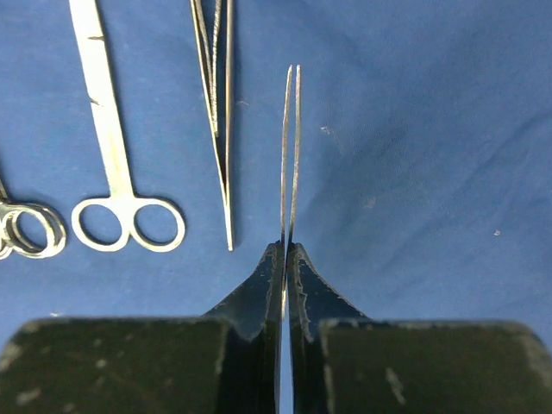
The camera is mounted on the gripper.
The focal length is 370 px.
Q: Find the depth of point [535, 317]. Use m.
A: Seen from the camera, point [535, 317] lies at a depth of 0.191 m.
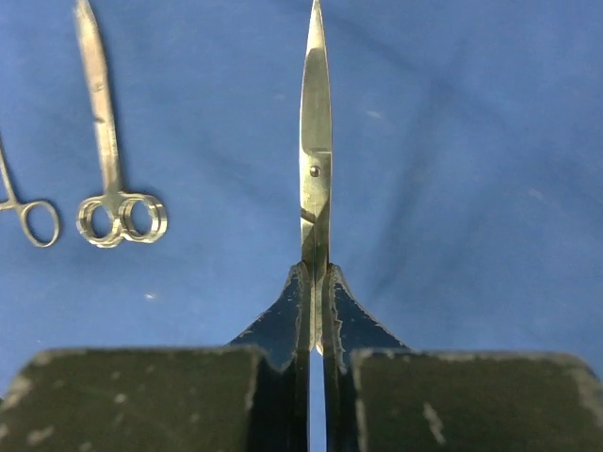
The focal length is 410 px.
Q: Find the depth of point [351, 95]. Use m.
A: Seen from the camera, point [351, 95] lies at a depth of 0.213 m.
